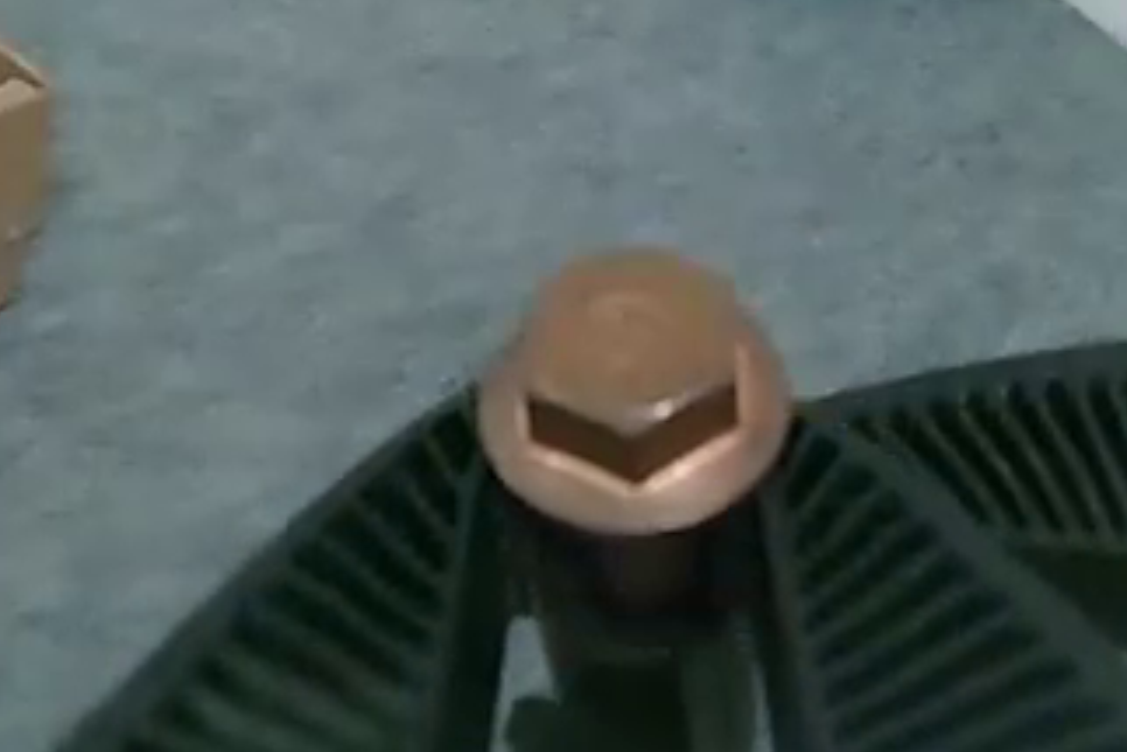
**Question:** Edge to edge, how wide is the copper bolt seen at (638,396), in centimetres?
**Answer:** It's about 2.1 centimetres across.

**Question:** How far does the camera sit from the copper bolt seen at (638,396), in centimetres?
**Answer:** Maybe 11.3 centimetres.

